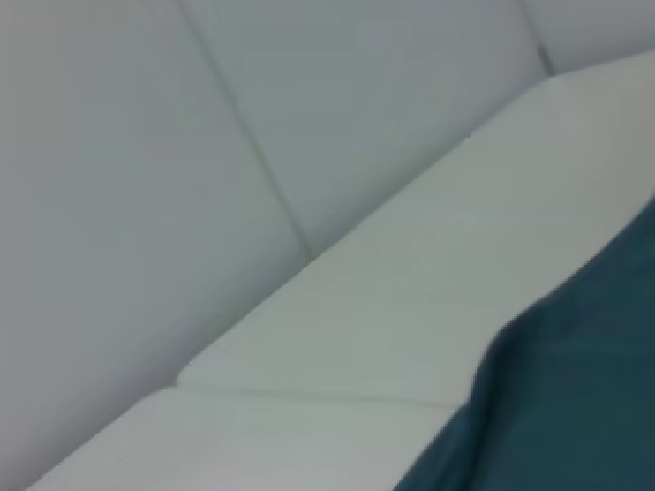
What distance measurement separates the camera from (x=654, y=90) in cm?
99.5

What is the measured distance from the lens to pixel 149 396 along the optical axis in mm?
909

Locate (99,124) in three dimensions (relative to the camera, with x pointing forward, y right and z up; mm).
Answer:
(939, -202, 108)

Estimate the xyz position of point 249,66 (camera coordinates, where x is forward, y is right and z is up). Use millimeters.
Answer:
(1034, -75, 174)

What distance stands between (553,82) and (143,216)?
508 millimetres

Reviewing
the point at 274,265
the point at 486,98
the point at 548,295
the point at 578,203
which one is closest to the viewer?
the point at 548,295

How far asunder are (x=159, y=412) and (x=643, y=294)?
1.323 ft

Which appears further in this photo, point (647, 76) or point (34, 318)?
point (647, 76)

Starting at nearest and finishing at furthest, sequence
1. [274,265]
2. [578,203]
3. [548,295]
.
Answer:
[548,295], [578,203], [274,265]

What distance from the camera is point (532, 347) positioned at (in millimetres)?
633

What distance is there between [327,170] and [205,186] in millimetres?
145

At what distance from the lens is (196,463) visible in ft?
2.402

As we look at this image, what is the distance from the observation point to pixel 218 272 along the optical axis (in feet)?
3.310

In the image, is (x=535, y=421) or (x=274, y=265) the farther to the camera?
(x=274, y=265)

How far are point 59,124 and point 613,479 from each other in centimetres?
59.6

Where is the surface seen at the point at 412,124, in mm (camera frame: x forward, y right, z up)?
(1152, 91, 130)

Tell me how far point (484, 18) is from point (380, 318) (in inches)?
20.45

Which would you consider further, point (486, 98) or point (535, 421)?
point (486, 98)

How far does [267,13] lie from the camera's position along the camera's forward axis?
104.5 centimetres

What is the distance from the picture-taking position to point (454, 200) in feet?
3.241

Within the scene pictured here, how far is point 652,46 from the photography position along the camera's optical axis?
1133mm

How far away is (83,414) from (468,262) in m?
0.359

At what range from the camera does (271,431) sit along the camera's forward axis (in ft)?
2.362
